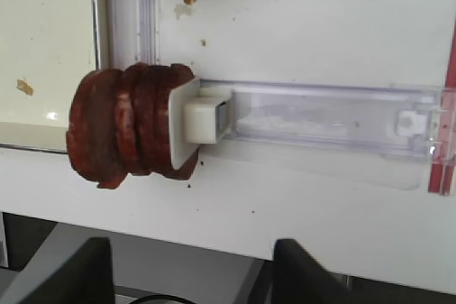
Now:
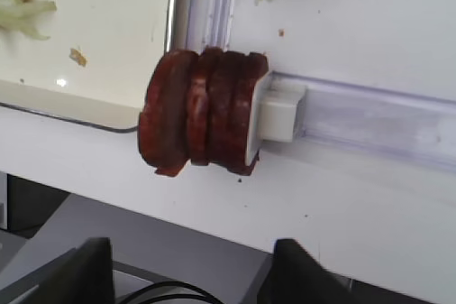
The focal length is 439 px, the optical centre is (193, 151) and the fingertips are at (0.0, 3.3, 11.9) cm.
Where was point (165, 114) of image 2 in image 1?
[92, 130]
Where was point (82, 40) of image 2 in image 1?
[27, 71]
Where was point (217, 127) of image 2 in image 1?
[146, 137]
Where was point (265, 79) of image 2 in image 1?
[187, 87]
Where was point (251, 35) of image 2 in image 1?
[178, 48]
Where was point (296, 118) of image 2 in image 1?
[219, 120]
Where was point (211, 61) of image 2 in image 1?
[134, 76]
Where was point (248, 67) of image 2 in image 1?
[166, 77]
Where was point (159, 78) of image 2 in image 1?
[81, 97]
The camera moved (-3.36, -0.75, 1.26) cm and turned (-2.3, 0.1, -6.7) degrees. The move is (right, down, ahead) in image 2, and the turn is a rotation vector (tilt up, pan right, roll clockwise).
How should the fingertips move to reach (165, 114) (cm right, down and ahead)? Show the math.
Match in image 1: (92, 130)
Lens distortion: small
Corrected for the turn = (92, 130) rotated by (2.3, -0.1, 6.7) degrees = (95, 101)
Disparity in x = 95 - 165 = -70 px
Pixels from centre = 95 - 193 = -98 px
Depth = (focal length * move right - pixels from centre * move ahead) / disparity = (439 * (-3.36) - (-98) * 1.26) / (-70) = (-1475.04 - (-123.48)) / (-70) = -1351.56 / (-70) = 19.3 cm
Right of the camera = (x - centre x) * depth / focal length = (165 - 193) * 19.3 / 439 = -1.2 cm
Down from the camera = (y - centre y) * depth / focal length = (114 - 151) * 19.3 / 439 = -1.6 cm
From the fingertips = (right, down, depth) - fingertips = (-1.2, -1.6, 19.3) - (0.0, 3.3, 11.9) = (-1.2, -4.9, 7.4) cm
Between the fingers? no
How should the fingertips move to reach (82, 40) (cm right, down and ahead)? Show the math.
Match in image 1: (27, 71)
Lens distortion: small
Corrected for the turn = (27, 71) rotated by (2.3, -0.1, 6.7) degrees = (36, 34)
Disparity in x = 36 - 82 = -46 px
Pixels from centre = 36 - 193 = -157 px
Depth = (focal length * move right - pixels from centre * move ahead) / disparity = (439 * (-3.36) - (-157) * 1.26) / (-46) = (-1475.04 - (-197.82)) / (-46) = -1277.22 / (-46) = 27.8 cm
Right of the camera = (x - centre x) * depth / focal length = (82 - 193) * 27.8 / 439 = -7.0 cm
Down from the camera = (y - centre y) * depth / focal length = (40 - 151) * 27.8 / 439 = -7.0 cm
From the fingertips = (right, down, depth) - fingertips = (-7.0, -7.0, 27.8) - (0.0, 3.3, 11.9) = (-7.0, -10.3, 15.9) cm
Between the fingers? no
